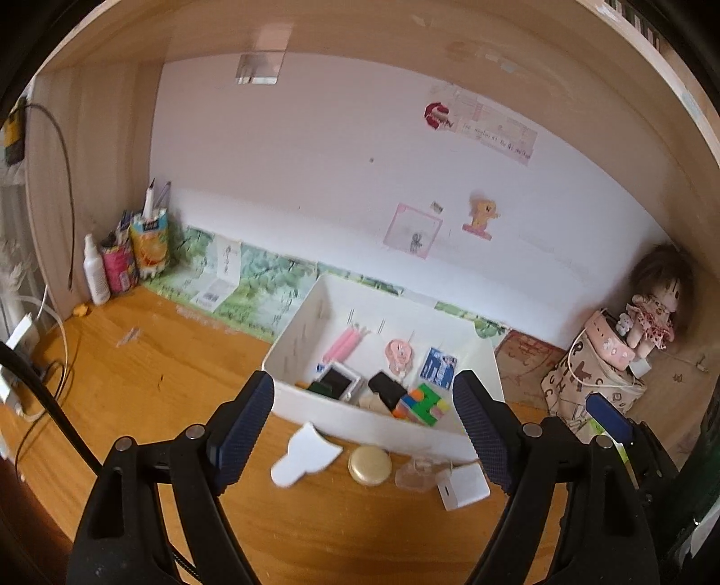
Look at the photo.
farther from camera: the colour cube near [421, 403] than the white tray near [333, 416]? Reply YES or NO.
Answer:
YES
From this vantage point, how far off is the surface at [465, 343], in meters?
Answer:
0.486 m
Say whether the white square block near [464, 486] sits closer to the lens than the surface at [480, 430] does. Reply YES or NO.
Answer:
NO
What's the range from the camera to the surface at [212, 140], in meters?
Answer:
0.370 m
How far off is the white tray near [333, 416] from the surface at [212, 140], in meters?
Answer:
0.474 m
